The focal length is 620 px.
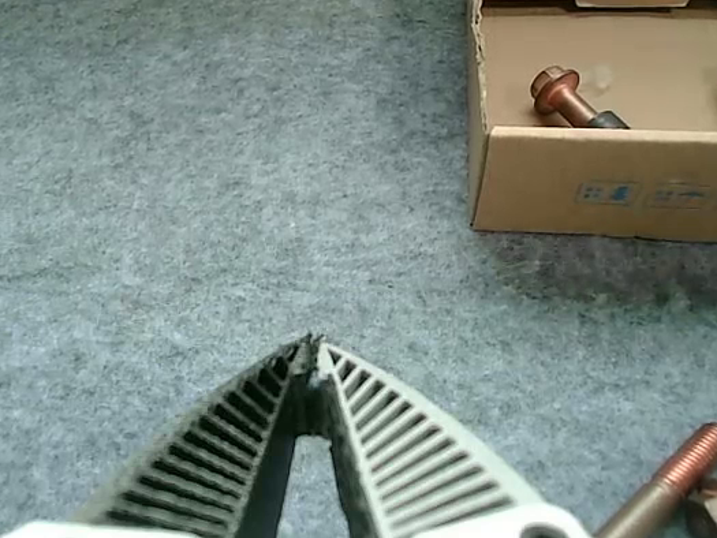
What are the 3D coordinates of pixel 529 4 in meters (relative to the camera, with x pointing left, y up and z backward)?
(-0.082, 0.127, -0.297)

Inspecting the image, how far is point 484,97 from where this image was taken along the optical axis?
0.650 ft

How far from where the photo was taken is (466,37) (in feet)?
0.96

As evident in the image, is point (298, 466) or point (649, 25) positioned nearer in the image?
point (298, 466)

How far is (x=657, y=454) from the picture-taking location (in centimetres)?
18.6

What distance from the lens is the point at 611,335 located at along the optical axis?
206 millimetres

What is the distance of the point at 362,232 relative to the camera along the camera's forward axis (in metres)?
0.23

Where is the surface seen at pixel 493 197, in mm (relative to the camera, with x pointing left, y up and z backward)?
(-47, 25, -212)

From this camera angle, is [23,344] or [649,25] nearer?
[23,344]

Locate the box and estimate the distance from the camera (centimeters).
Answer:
(624, 178), 19.8 centimeters

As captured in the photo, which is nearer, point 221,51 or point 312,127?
point 312,127

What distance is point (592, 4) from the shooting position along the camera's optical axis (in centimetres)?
28.9

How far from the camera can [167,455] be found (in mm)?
92

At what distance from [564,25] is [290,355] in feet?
0.78

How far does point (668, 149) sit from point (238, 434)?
0.15 m

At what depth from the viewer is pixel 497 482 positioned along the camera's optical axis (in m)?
0.09

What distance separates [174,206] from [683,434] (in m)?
0.20

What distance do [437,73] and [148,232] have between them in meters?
0.14
